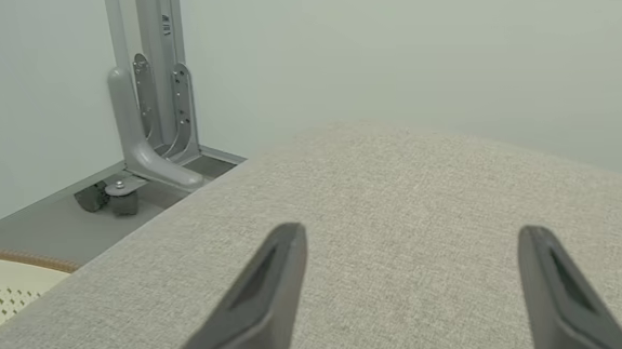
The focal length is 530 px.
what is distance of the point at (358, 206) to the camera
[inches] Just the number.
14.8

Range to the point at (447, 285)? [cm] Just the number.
29.2

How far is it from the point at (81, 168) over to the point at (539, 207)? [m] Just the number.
0.794

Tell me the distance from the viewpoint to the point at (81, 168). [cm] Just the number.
94.3

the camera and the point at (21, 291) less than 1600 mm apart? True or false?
true

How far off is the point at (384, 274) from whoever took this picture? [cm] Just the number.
30.4

